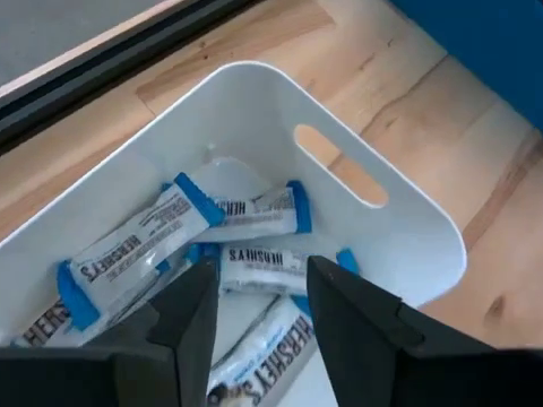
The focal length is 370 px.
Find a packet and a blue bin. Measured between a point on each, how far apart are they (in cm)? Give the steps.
Packet: pixel (110, 273), depth ~ 17.5 cm
Blue bin: pixel (519, 46), depth ~ 26.4 cm
Gap across the image ~ 30.7 cm
Depth gap = 26.4 - 17.5 = 8.9 cm
Total distance = sqrt(gap across the image**2 + depth gap**2) = sqrt(30.7**2 + 8.9**2) = 32.0 cm
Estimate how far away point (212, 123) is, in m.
0.194
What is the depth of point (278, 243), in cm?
22.1
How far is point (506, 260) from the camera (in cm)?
25.3
